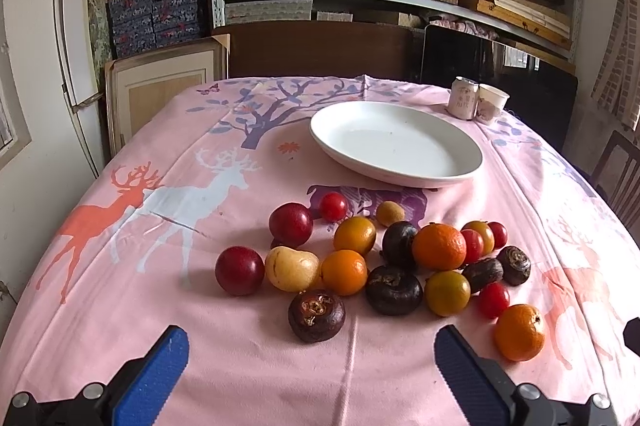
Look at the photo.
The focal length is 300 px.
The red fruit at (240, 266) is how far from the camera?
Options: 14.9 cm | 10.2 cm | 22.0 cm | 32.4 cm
22.0 cm

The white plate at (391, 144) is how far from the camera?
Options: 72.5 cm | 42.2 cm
42.2 cm

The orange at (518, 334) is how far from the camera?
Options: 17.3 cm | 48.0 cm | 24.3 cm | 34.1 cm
17.3 cm

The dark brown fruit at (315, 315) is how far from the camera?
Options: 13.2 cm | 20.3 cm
20.3 cm

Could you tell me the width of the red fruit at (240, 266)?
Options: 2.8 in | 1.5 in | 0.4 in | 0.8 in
1.5 in

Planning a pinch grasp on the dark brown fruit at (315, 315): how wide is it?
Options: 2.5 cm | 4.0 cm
4.0 cm

